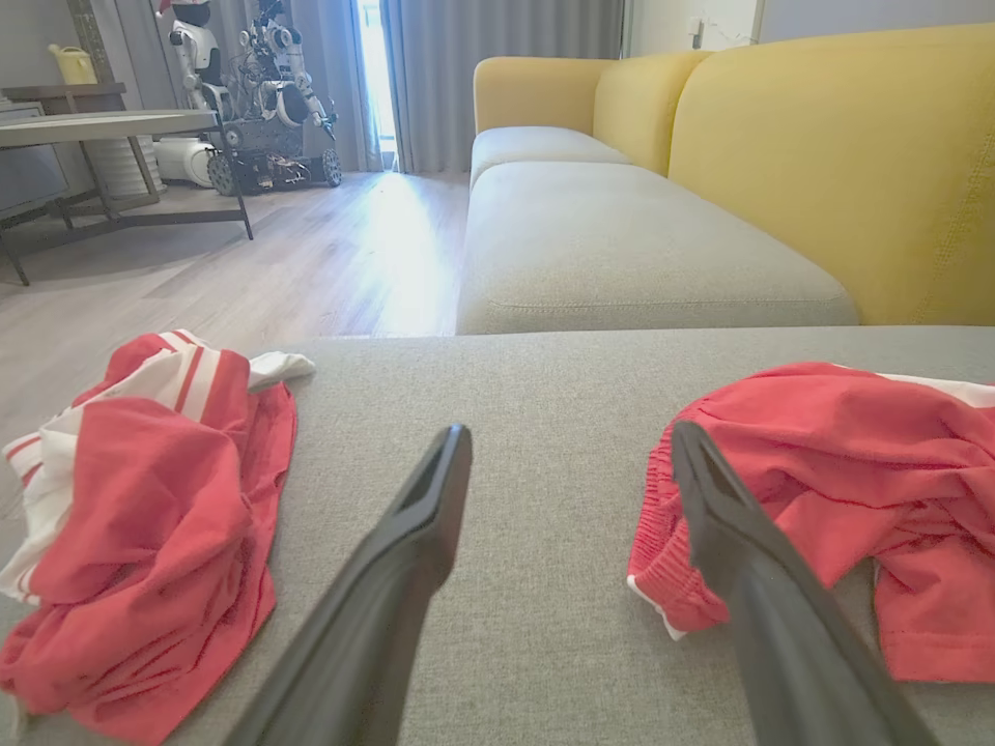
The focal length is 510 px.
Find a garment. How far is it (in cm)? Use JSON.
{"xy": [150, 469], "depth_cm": 20.2}
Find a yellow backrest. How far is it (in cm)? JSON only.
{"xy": [943, 153], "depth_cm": 61.8}
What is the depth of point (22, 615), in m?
0.219
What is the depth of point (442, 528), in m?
0.082
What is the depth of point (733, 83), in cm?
116.7
